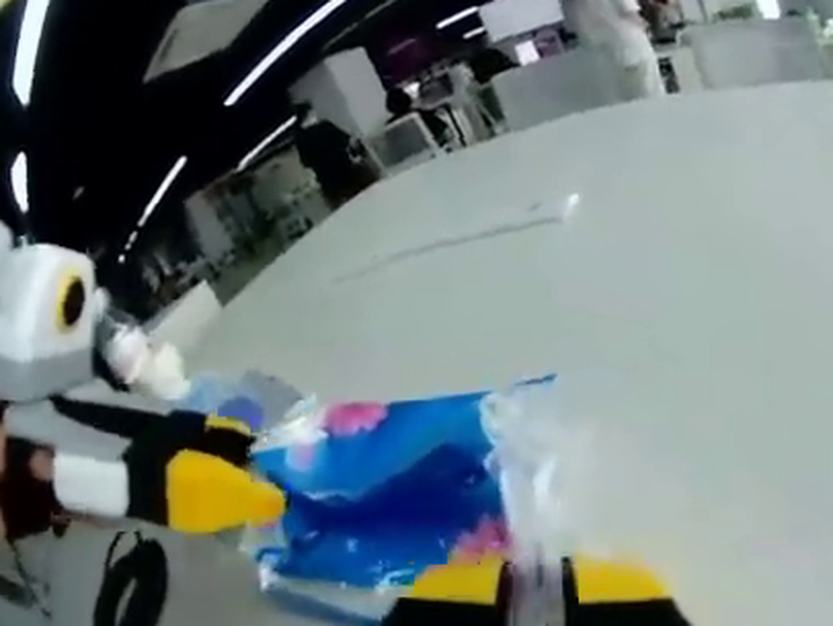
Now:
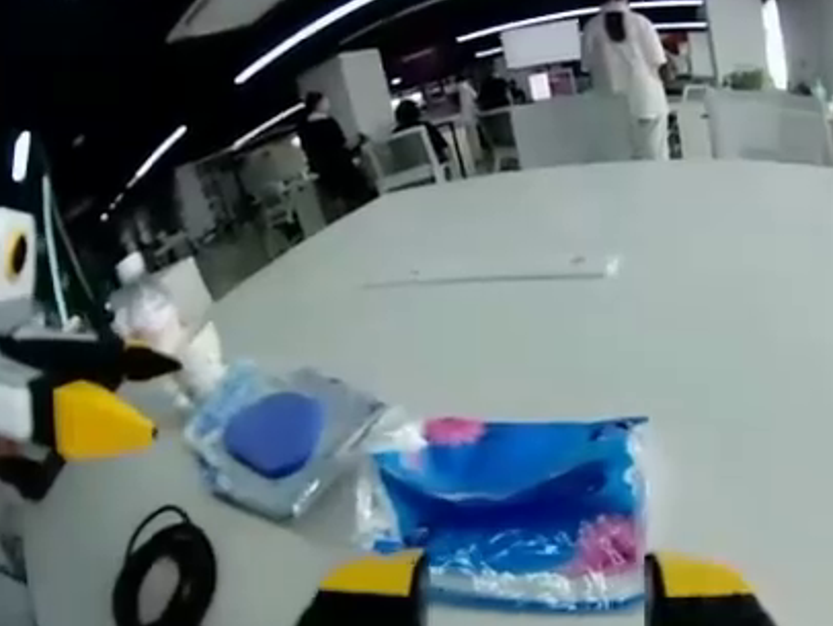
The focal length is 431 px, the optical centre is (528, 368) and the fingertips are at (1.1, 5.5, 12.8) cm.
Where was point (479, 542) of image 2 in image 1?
[360, 543]
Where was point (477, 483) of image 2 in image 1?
[346, 478]
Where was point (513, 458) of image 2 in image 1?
[399, 444]
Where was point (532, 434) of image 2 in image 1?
[429, 411]
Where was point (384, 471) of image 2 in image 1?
[271, 471]
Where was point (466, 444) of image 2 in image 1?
[363, 431]
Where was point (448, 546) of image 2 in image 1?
[330, 550]
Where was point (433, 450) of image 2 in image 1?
[329, 442]
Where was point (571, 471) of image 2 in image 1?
[426, 458]
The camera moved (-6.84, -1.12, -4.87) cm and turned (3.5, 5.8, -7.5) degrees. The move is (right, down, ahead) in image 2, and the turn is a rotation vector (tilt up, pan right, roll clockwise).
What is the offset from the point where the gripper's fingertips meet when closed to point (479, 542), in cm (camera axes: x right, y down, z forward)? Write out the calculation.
In image 1: (360, 543)
Lens distortion: too large to triangulate
Estimated depth ≈ 18.5 cm
Right of the camera ≈ -2.2 cm
Down from the camera ≈ 8.0 cm
From the fingertips = (right, down, depth) − fingertips = (-2.2, 8.0, 18.5) − (1.1, 5.5, 12.8) = (-3.3, 2.5, 5.7) cm
If I closed now, would that point be between the fingertips? no
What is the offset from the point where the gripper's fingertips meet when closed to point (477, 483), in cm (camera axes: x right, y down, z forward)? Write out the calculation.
In image 1: (346, 478)
Lens distortion: large, but it mostly cancels out here
With the camera's turn undone = (346, 478) rotated by (-3.5, -5.8, 7.5) degrees = (273, 483)
Shift in x = 273 − 477 = -204 px
Pixels from centre = 273 − 528 = -255 px
Depth = (focal length × move right − pixels from centre × move ahead) ÷ shift = (431 × (-6.84) − (-255) × (-4.87)) ÷ (-204) = (-2948.04 − 1241.85) ÷ (-204) = -4189.89 ÷ (-204) = 20.5 cm
Right of the camera = (x − centre x) × depth ÷ focal length = (477 − 528) × 20.5 ÷ 431 = -2.4 cm
Down from the camera = (y − centre y) × depth ÷ focal length = (483 − 368) × 20.5 ÷ 431 = 5.5 cm
From the fingertips = (right, down, depth) − fingertips = (-2.4, 5.5, 20.5) − (1.1, 5.5, 12.8) = (-3.5, 0.0, 7.7) cm
If I closed now, would that point be between the fingertips? no
